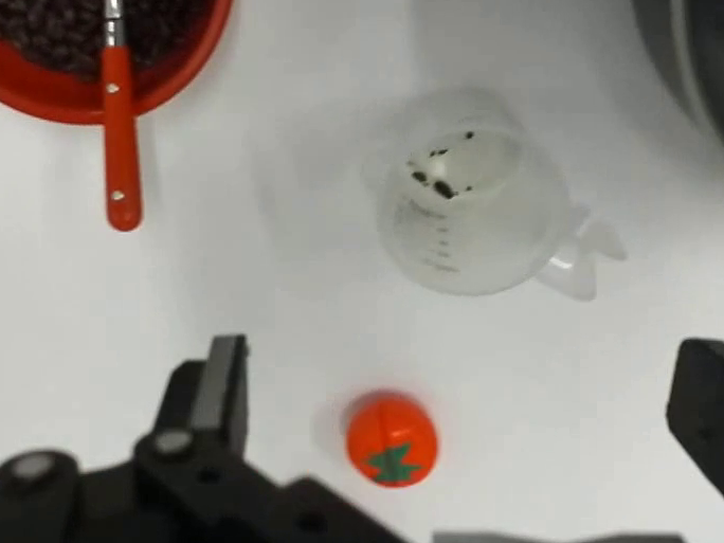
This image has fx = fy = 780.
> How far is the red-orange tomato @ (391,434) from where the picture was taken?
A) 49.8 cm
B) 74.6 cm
A) 49.8 cm
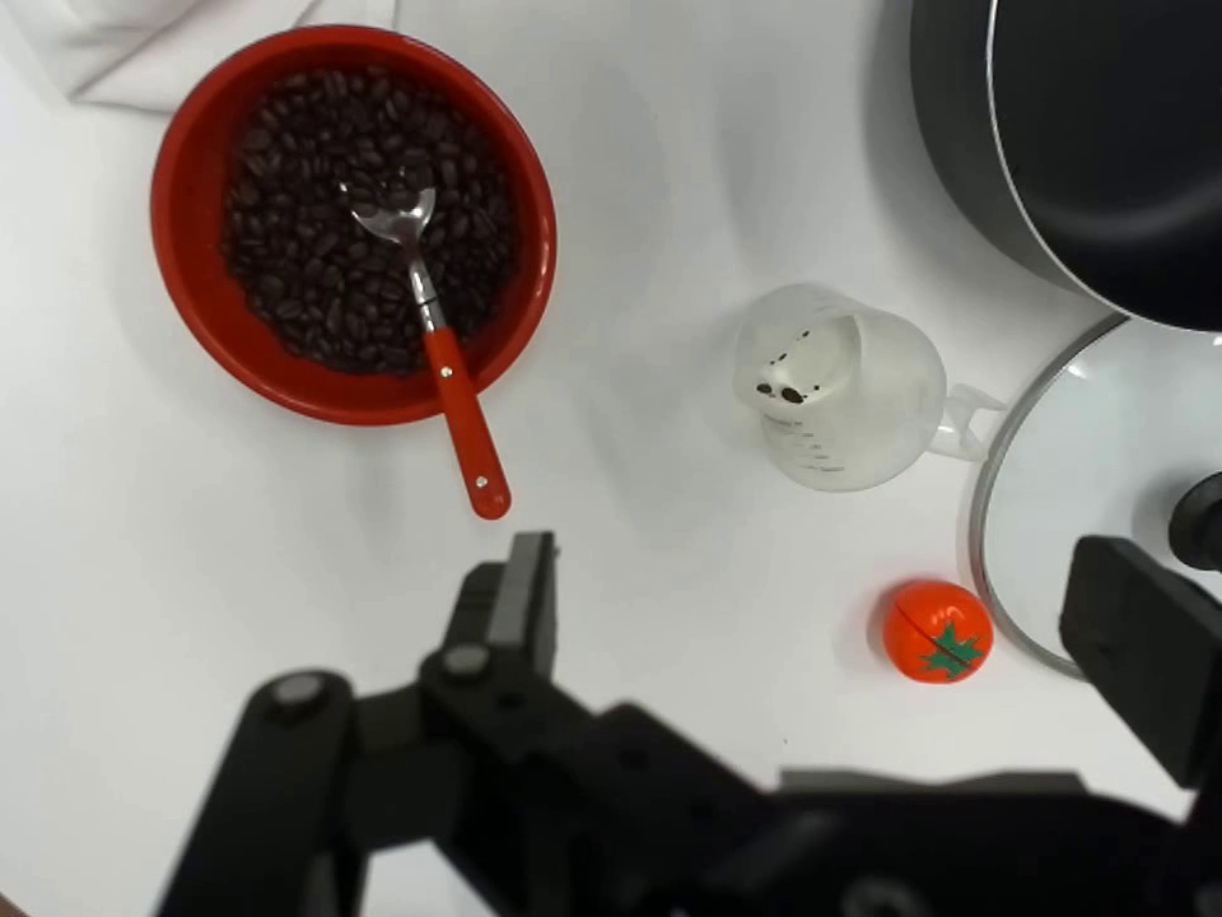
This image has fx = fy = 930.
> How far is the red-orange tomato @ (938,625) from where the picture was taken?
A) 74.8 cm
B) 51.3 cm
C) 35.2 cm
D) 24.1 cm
B) 51.3 cm
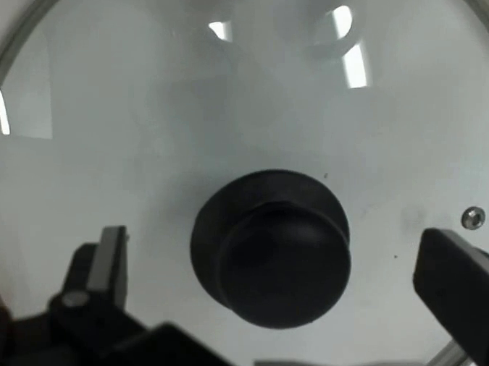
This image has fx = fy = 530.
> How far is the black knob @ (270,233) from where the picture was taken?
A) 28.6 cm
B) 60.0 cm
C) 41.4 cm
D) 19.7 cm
D) 19.7 cm
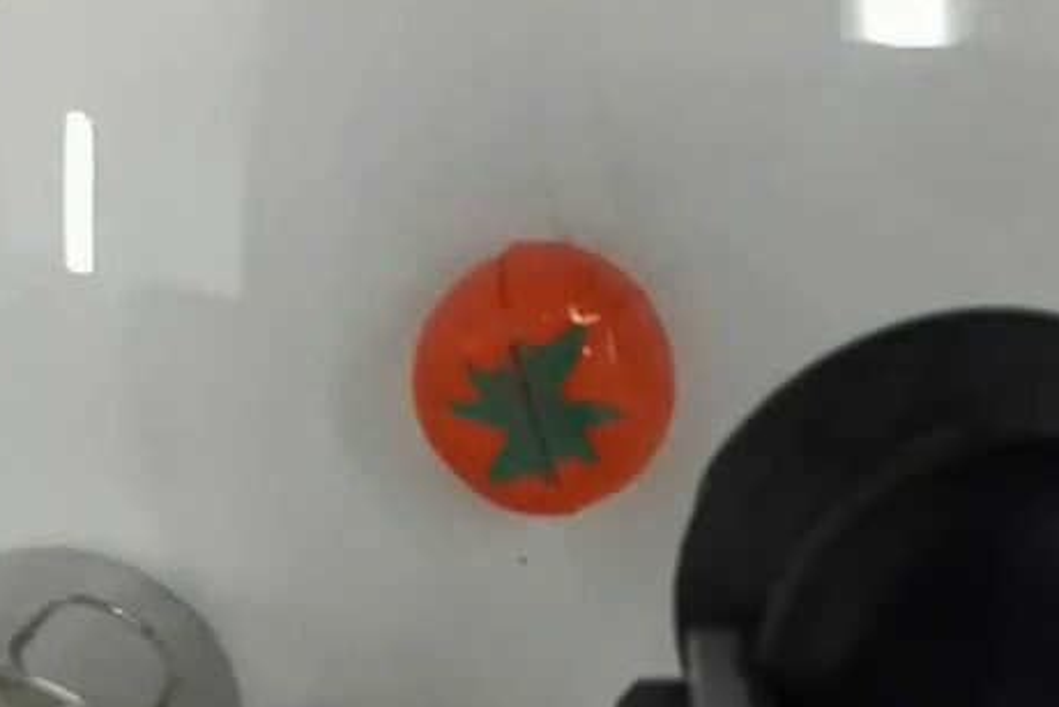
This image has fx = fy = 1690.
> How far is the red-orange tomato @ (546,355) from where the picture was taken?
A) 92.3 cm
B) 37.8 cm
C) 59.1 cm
B) 37.8 cm
